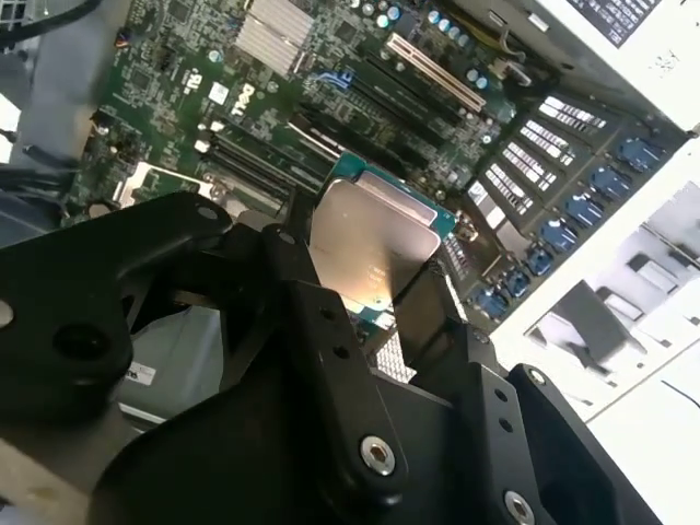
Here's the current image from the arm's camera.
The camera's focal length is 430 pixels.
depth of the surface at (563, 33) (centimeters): 19.4
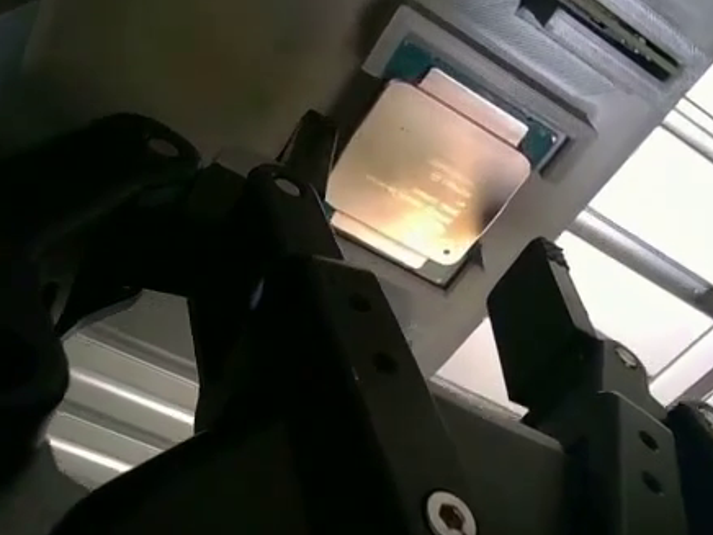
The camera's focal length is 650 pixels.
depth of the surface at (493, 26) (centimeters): 15.0
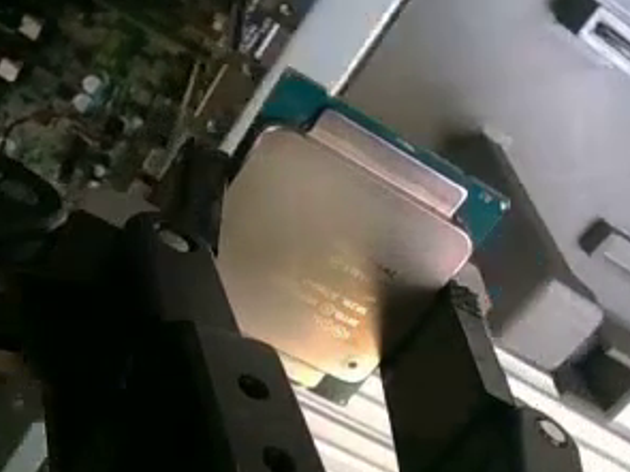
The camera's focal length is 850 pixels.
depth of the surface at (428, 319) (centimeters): 15.0
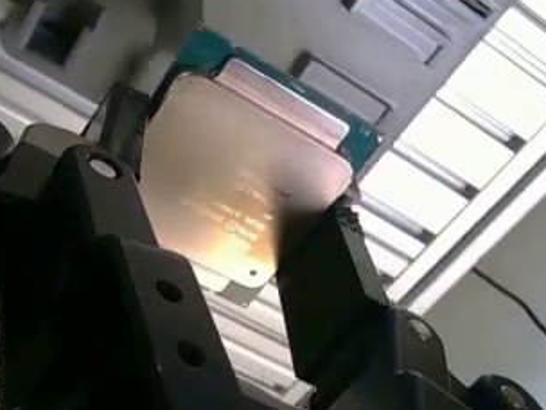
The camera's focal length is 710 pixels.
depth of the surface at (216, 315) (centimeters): 48.2
